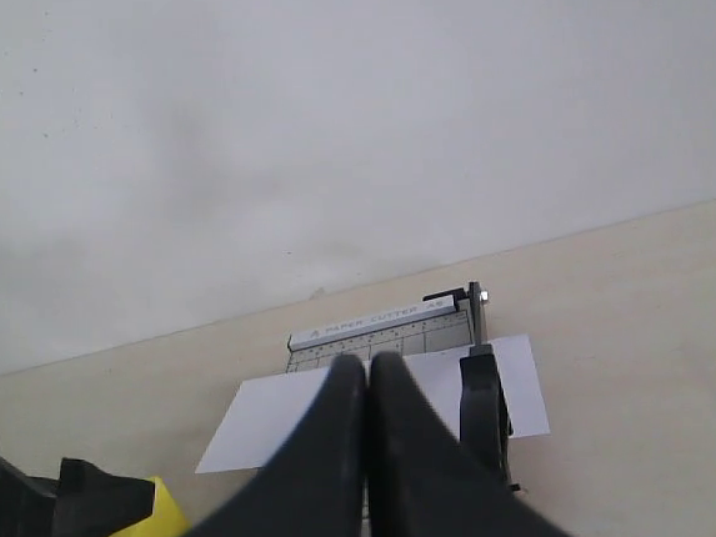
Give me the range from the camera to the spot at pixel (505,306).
61.0 cm

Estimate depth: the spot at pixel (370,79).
61.7 cm

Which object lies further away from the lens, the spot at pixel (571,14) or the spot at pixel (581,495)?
the spot at pixel (571,14)

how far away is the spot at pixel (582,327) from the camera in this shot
54.3 cm

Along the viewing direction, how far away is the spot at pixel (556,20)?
57.0 cm

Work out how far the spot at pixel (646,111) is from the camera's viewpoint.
60.7 cm

